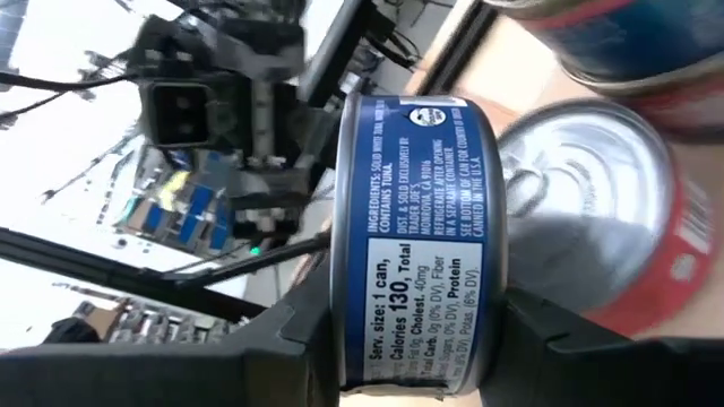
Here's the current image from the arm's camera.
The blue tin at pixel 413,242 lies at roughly 7.4 centimeters from the camera.
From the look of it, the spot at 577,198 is 12.5 centimeters from the camera.
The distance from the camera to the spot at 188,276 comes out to 63.0 centimeters.
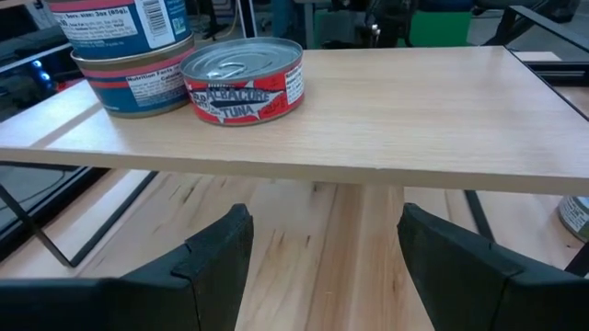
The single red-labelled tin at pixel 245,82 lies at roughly 16.3 centimeters from the camera.
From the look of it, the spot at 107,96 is 19.7 centimeters from the camera.
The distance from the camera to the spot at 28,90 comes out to 251.6 centimeters.
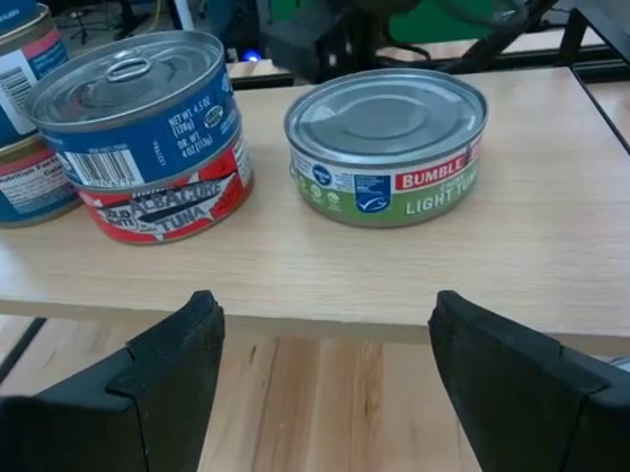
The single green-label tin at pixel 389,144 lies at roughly 16.8 centimeters from the camera.
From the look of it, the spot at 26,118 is 18.1 centimeters from the camera.
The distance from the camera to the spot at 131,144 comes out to 15.3 centimeters.
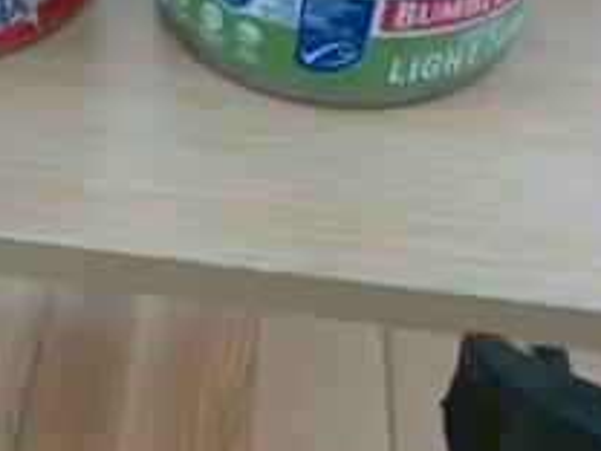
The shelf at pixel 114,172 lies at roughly 19.7 centimeters from the camera.
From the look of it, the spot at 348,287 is 18.5 centimeters from the camera.
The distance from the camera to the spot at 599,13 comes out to 26.3 centimeters.
